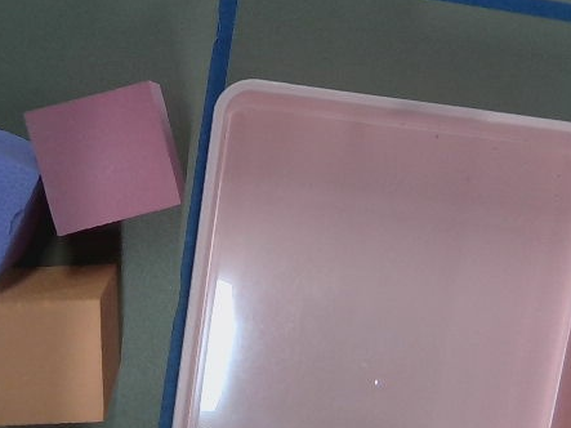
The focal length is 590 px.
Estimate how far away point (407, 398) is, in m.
0.36
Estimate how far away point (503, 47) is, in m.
0.34
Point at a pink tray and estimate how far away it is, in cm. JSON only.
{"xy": [416, 298], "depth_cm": 35.3}
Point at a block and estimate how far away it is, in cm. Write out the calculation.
Pixel: (105, 146)
Opposite edges: (42, 174), (172, 140)
Size in pixels = √((172 − 42)² + (174 − 140)²) = 134 px
Real size ≈ 6.2 cm
Distance = focal length × real size ÷ size in pixels = 590 × 6.2 ÷ 134 = 27.3 cm
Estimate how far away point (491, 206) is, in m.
0.35
